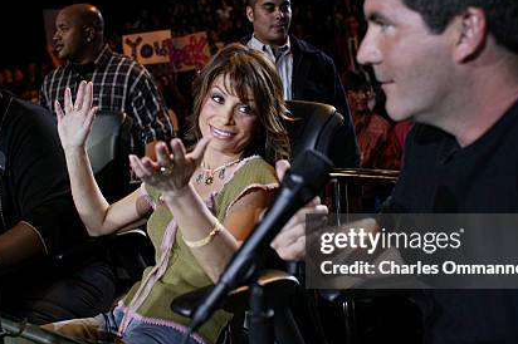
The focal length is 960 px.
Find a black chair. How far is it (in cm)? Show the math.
Position in the image: (115, 188)
Edge pixels: (107, 112), (122, 291)
Size in pixels = √((122 − 107)² + (291 − 112)²) = 180 px
Actual size ≈ 47.9 cm
Depth = focal length × actual size / size in pixels = 960 × 47.9 / 180 = 255.5 cm
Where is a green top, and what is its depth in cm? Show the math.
Position in the image: (181, 259)
Edge pixels: (121, 332), (254, 156)
Size in pixels = √((254 − 121)² + (332 − 156)²) = 221 px
Actual size ≈ 46.0 cm
Depth = focal length × actual size / size in pixels = 960 × 46.0 / 221 = 199.8 cm
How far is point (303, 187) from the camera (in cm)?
133.2
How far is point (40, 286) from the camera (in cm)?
230.0
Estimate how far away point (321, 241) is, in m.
1.661
